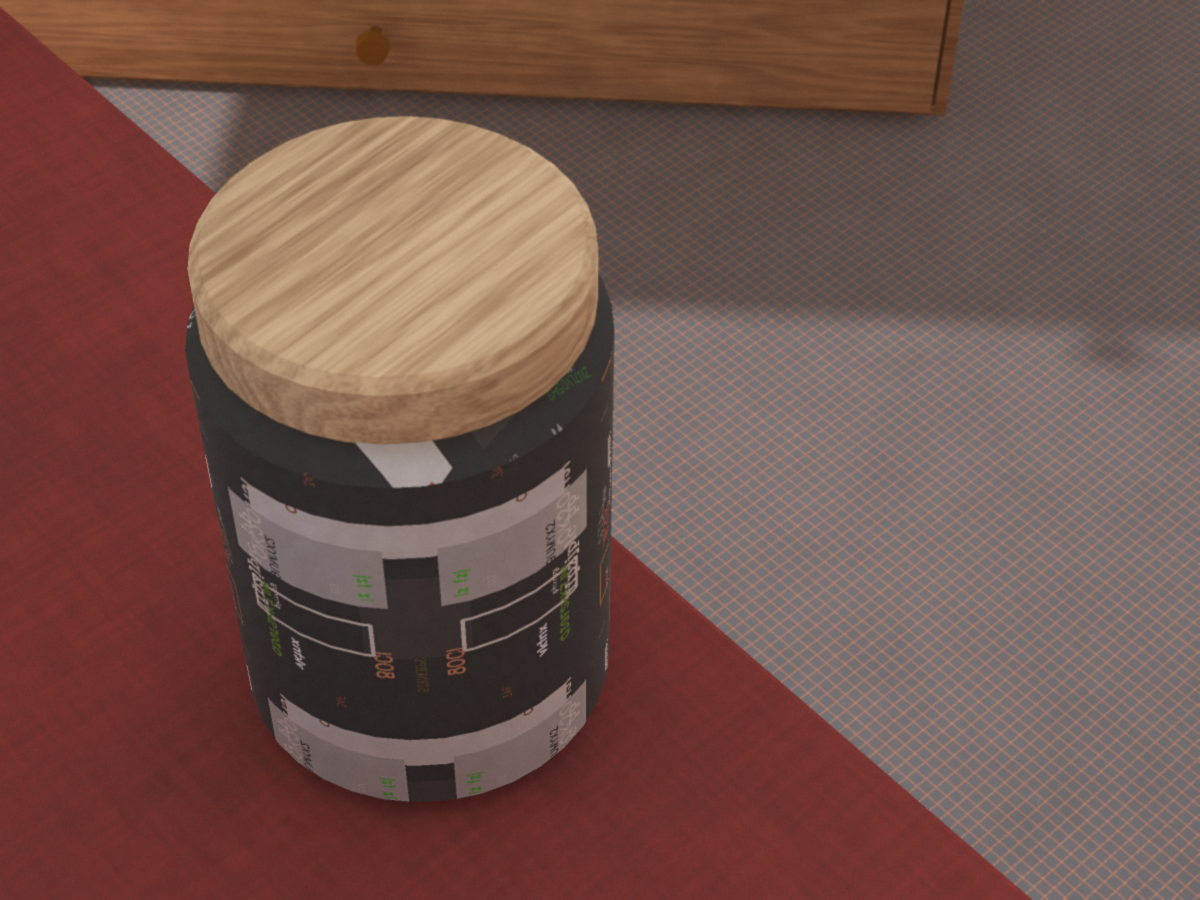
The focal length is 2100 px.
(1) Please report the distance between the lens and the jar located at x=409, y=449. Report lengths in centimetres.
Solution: 33.0
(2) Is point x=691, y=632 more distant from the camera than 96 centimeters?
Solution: nope
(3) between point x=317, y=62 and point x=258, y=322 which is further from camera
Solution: point x=317, y=62
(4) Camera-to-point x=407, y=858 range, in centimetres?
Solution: 39.5
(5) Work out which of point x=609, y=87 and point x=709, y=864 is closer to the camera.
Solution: point x=709, y=864
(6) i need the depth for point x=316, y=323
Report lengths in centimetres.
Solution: 32.6
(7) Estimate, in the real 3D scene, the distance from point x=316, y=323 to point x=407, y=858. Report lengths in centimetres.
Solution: 11.9
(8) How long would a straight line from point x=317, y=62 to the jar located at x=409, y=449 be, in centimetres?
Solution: 139.1
